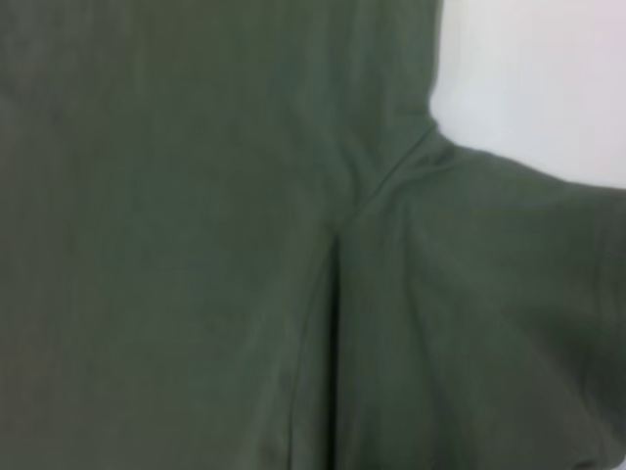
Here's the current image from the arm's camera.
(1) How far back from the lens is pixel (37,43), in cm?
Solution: Around 32.2 centimeters.
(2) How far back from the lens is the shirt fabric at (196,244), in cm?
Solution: Around 25.0 centimeters.
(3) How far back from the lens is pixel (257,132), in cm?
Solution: Around 26.3 centimeters.
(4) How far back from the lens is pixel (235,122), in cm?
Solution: Around 26.8 centimeters.
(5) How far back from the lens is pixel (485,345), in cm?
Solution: Around 20.8 centimeters.
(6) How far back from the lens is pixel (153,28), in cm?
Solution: Around 30.4 centimeters.
